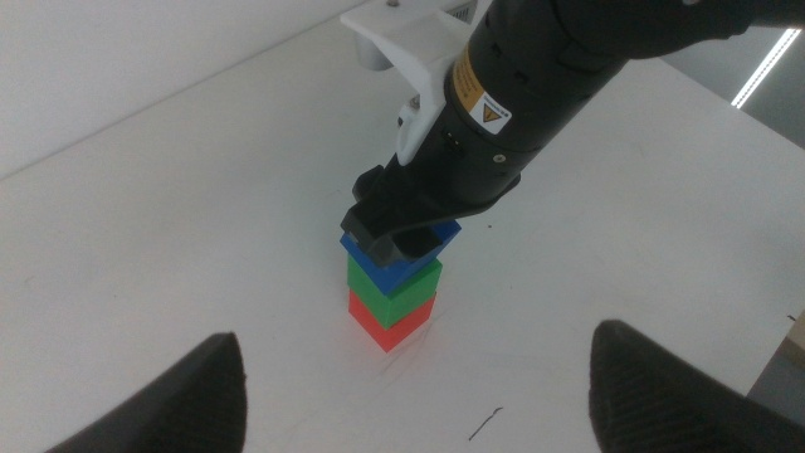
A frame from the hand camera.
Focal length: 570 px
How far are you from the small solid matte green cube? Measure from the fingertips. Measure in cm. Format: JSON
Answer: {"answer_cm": 27.5}
